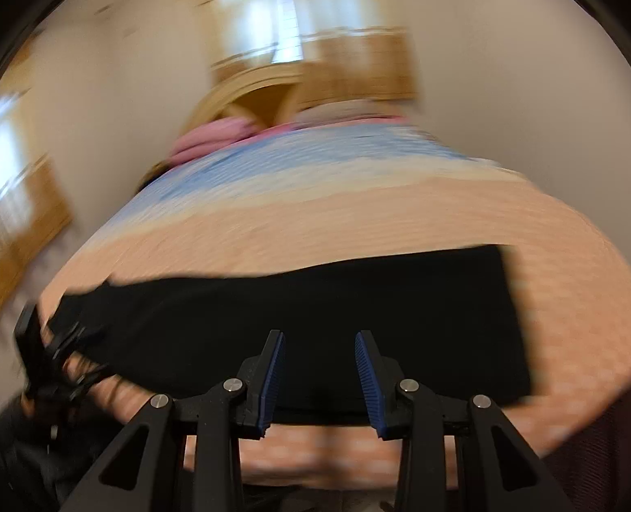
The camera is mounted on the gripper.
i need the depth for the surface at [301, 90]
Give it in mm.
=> 1561 mm
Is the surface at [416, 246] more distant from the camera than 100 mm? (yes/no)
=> yes
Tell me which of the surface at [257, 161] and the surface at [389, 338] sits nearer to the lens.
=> the surface at [389, 338]
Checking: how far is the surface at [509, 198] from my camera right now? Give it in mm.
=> 292 mm
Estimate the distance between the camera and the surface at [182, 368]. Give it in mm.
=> 200 mm
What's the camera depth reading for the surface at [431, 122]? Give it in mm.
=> 1606 mm
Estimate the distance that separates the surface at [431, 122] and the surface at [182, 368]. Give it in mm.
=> 2097 mm
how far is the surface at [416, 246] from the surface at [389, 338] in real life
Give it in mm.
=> 123 mm
